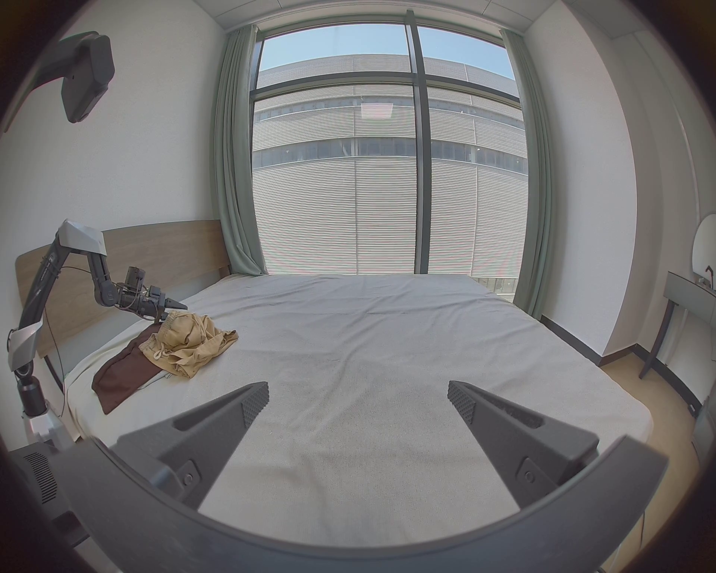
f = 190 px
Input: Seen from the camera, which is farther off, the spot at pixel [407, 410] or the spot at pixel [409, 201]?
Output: The spot at pixel [409, 201] is deeper.
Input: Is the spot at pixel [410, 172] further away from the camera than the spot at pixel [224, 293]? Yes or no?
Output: yes
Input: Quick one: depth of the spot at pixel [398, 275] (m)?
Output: The depth is 1.38 m.
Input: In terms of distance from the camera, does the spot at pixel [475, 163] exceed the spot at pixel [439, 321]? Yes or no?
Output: yes
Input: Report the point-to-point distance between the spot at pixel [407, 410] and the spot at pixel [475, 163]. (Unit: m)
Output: Around 1.71 m, point to point.
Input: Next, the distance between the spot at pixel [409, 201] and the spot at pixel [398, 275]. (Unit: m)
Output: Close to 0.61 m.
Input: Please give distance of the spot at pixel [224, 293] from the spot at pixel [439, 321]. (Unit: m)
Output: Close to 1.19 m.
